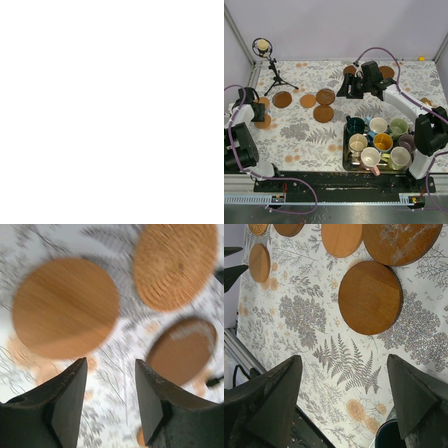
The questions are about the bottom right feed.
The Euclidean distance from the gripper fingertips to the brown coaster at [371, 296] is 7.0 inches.
